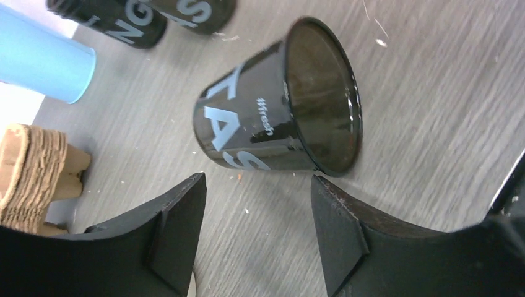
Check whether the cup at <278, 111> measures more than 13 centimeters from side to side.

no

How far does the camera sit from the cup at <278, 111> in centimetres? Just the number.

12

